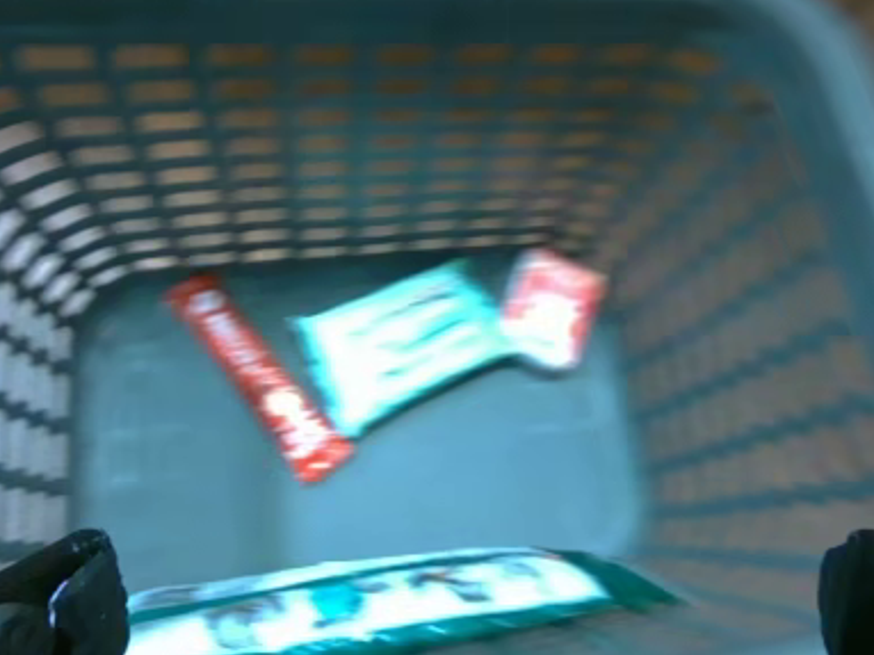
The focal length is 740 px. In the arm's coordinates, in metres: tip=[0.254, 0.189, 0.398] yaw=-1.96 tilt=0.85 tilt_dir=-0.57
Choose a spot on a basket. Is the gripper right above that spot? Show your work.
Basket: pixel (74, 115)
Spot straight below the gripper: (359, 592)
Error right in the image ≈ -0.145 m
Error up in the image ≈ 0.198 m
Image right, in the arm's axes = (cos(yaw), sin(yaw)) = (cos(-1.96), sin(-1.96)) = (-0.379, -0.925)
Image up, in the arm's axes = (-sin(yaw), cos(yaw)) = (0.925, -0.379)
Move = error right * image right + error up * image up = -0.145 * (-0.379, -0.925) + 0.198 * (0.925, -0.379) = (0.238, 0.059) m
Target = tip + move = (0.254, 0.189) + (0.238, 0.059) = (0.492, 0.248) m
Length of the move = sqrt(0.238^2 + 0.059^2) = 0.245 m
Lined up (within 0.02 m)? 0.245 >= 0.02, so no
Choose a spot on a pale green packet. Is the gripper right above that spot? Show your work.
Pale green packet: pixel (407, 338)
Spot straight below the gripper: (359, 592)
Error right in the image ≈ 0.025 m
Error up in the image ≈ 0.156 m
Image right, in the arm's axes = (cos(yaw), sin(yaw)) = (cos(-1.96), sin(-1.96)) = (-0.379, -0.925)
Image up, in the arm's axes = (-sin(yaw), cos(yaw)) = (0.925, -0.379)
Move = error right * image right + error up * image up = 0.025 * (-0.379, -0.925) + 0.156 * (0.925, -0.379) = (0.135, -0.082) m
Target = tip + move = (0.254, 0.189) + (0.135, -0.082) = (0.389, 0.107) m
Length of the move = sqrt(0.135^2 + (-0.082)^2) = 0.158 m
Lined up (within 0.02 m)? 0.158 >= 0.02, so no
